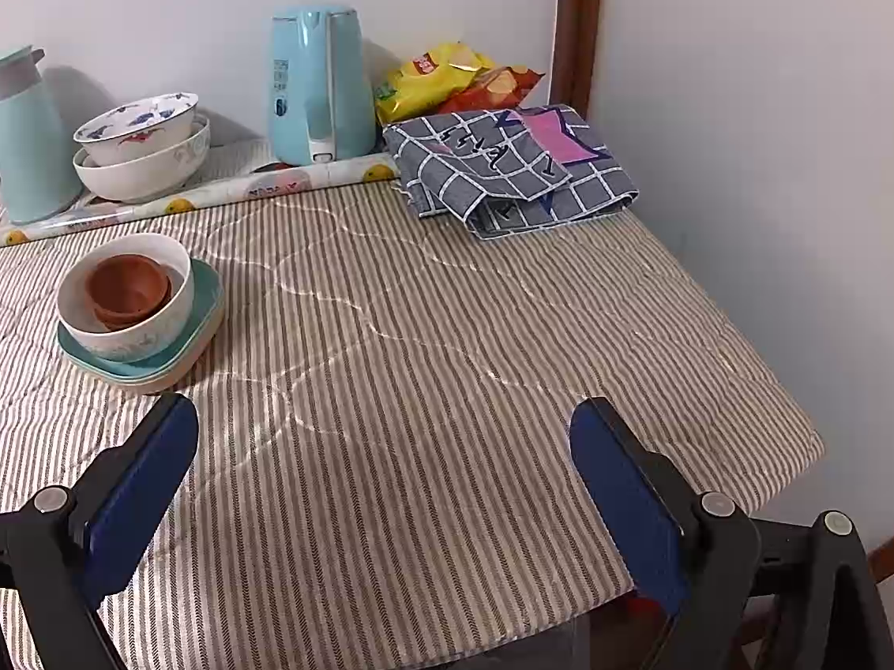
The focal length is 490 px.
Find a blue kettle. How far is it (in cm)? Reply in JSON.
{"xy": [320, 89], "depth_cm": 49.9}
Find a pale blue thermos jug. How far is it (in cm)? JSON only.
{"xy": [26, 139], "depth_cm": 49.3}
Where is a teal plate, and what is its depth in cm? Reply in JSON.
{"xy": [206, 306], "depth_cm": 38.0}
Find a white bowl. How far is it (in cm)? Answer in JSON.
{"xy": [158, 331], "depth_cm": 32.7}
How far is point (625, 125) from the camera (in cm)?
67.2
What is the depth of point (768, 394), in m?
0.324
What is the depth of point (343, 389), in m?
0.357
